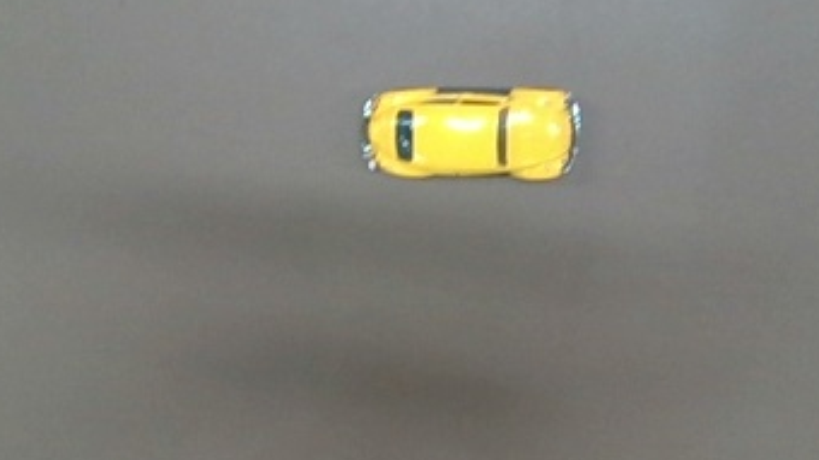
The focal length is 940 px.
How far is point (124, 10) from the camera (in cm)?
46.0
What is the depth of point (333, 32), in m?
0.458
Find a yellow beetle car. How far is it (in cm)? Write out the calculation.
Position in the image: (425, 133)
Edge pixels: (362, 133), (576, 133)
Size in pixels = 576 − 362 = 214 px
True size ≈ 10.3 cm
Depth = focal length × true size / size in pixels = 940 × 10.3 / 214 = 45.2 cm
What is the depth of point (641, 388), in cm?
48.7
